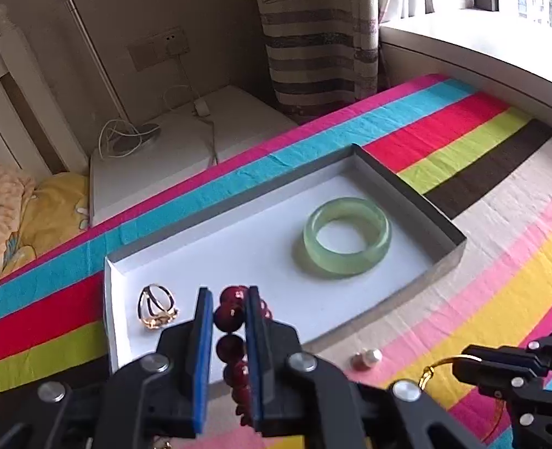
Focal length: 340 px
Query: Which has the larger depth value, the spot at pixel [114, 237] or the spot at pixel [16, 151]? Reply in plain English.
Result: The spot at pixel [16, 151].
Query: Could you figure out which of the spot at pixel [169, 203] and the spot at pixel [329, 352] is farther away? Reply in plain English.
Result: The more distant is the spot at pixel [169, 203].
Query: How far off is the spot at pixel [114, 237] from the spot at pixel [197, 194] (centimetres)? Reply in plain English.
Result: Roughly 11.6 centimetres.
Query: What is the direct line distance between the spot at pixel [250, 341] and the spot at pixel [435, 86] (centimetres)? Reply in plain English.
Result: About 55.6 centimetres, straight-line.
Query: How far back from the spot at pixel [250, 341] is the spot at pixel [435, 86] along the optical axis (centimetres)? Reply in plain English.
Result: The spot at pixel [435, 86] is farther by 40.1 centimetres.
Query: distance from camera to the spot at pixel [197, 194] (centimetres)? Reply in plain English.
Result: That's 40.5 centimetres.
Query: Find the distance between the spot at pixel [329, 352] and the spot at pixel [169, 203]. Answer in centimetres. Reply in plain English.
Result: Somewhere around 26.9 centimetres.
